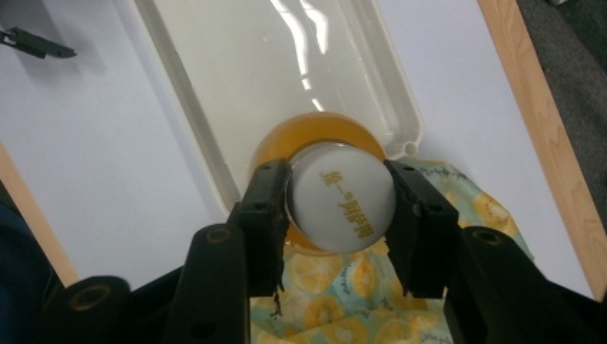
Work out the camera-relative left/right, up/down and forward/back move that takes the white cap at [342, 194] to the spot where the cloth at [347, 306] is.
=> Right 34 mm, down 134 mm, forward 233 mm
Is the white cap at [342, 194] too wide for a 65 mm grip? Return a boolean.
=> False
